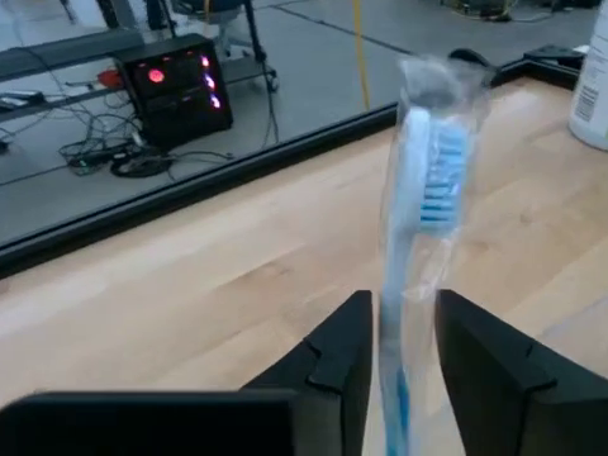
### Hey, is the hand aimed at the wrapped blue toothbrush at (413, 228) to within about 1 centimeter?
No

